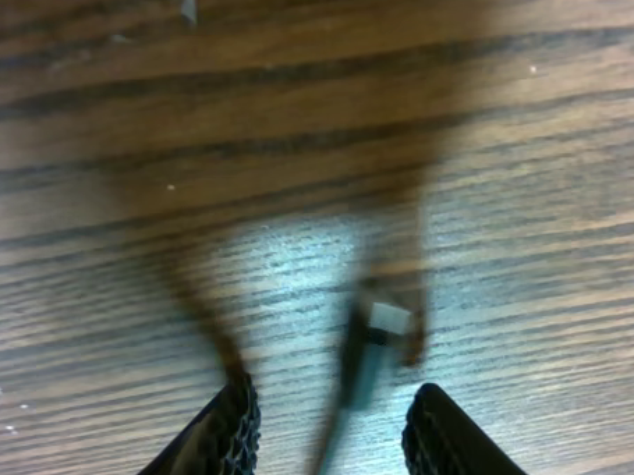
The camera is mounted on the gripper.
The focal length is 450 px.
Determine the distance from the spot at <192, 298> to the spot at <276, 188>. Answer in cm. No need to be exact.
3
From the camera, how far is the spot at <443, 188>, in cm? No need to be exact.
7
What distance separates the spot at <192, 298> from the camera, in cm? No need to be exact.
8
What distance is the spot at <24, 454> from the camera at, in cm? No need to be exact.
11
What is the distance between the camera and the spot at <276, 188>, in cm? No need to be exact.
7
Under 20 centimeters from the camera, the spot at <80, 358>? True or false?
True
